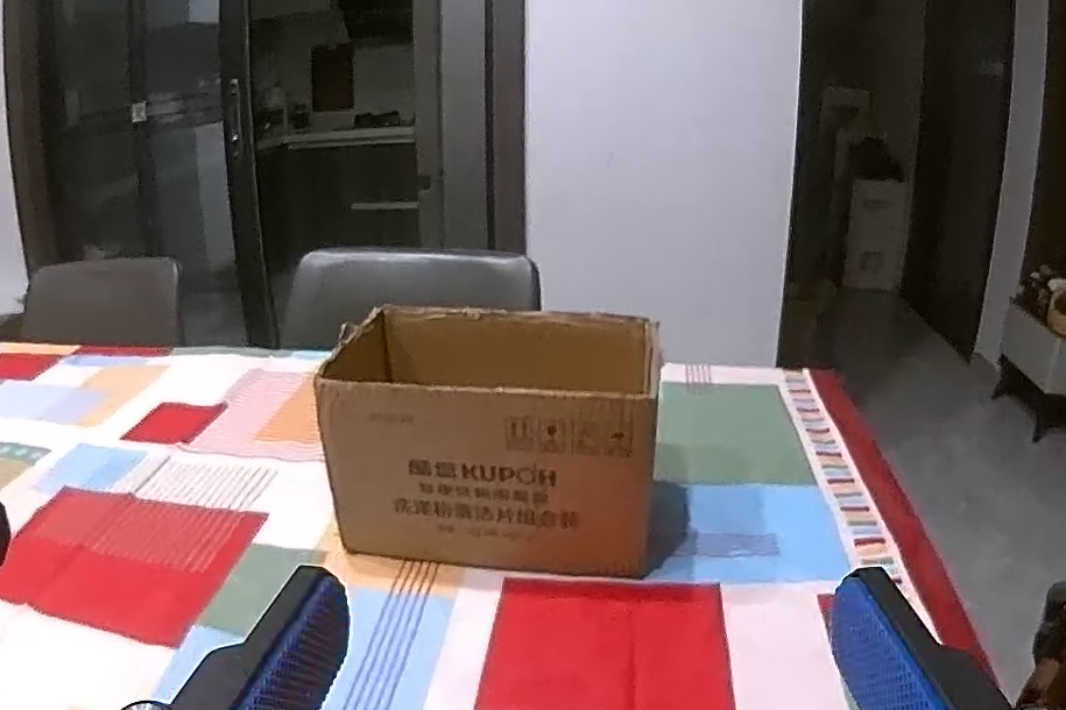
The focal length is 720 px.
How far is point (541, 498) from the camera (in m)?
0.481
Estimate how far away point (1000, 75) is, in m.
2.351
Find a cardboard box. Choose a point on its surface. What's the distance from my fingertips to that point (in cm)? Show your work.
Where the fingertips would meet: pixel (595, 570), depth: about 12.9 cm
Cardboard box: pixel (487, 473), depth: about 47.6 cm
Ahead = object depth - fingertip depth = 47.6 - 12.9 = 34.7 cm
Right of the fingertips: about -7.0 cm
Down from the fingertips: about 3.1 cm
Distance = sqrt(ahead^2 + right^2 + down^2) = sqrt(34.7^2 + (-7.0)^2 + 3.1^2) = 35.5 cm
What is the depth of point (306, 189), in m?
3.496
